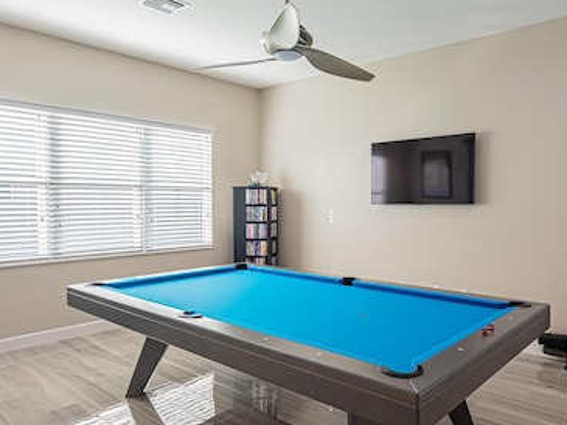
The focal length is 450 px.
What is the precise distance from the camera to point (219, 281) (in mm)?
3222

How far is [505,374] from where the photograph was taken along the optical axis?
313cm

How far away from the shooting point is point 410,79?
4.31 metres

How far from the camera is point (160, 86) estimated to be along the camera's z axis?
5.00 m

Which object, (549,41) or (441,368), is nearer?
(441,368)

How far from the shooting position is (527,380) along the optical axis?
2.98 meters

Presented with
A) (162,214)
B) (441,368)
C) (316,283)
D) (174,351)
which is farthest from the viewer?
(162,214)

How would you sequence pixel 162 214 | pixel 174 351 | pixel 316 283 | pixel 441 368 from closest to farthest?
pixel 441 368 < pixel 316 283 < pixel 174 351 < pixel 162 214

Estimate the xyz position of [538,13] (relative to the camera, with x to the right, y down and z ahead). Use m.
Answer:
(1.98, -1.54, 3.28)

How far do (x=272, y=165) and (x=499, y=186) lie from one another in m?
2.94

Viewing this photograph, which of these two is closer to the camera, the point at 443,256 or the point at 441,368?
the point at 441,368

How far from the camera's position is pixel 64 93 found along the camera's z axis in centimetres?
435

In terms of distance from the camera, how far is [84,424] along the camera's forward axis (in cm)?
265

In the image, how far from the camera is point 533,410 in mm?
2531

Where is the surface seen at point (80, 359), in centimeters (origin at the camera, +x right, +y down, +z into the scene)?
(-162, 119, 379)

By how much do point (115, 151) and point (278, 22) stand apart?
9.35ft

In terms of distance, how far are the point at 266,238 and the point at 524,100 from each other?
3135mm

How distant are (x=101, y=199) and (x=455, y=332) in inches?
152

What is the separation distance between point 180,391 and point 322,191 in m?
2.84

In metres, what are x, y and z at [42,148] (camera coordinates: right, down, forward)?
(-2.12, -0.57, 4.29)

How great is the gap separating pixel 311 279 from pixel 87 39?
3.08 m

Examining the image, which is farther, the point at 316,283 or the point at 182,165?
the point at 182,165

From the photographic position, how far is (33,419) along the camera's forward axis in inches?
108
